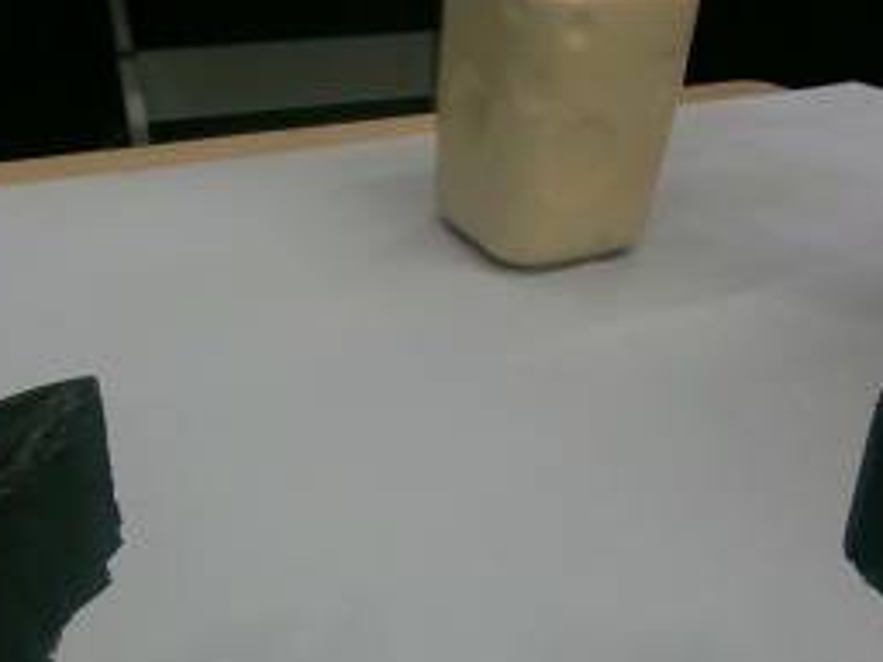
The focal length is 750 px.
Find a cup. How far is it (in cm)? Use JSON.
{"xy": [560, 115], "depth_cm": 28.5}
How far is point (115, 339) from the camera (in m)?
0.274
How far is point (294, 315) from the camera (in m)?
0.294
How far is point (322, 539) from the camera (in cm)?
20.1
